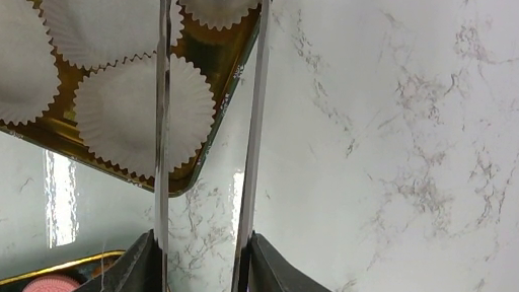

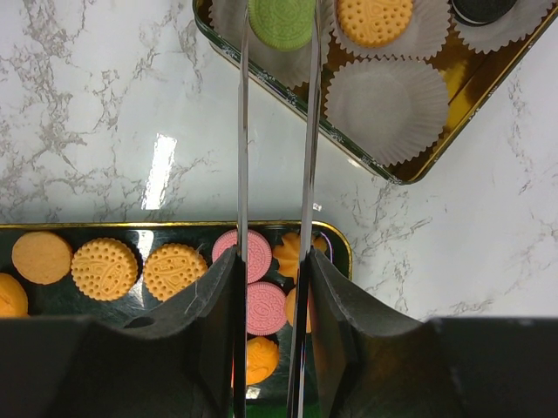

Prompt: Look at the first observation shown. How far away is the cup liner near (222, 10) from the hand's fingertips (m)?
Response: 0.133 metres.

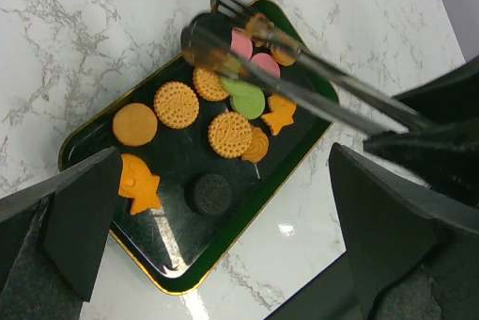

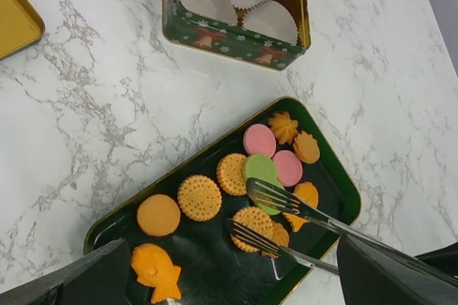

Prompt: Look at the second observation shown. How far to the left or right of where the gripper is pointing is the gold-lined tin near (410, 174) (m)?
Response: 0.087 metres right.

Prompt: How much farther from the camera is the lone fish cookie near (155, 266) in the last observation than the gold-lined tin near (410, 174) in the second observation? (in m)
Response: 0.124 metres.

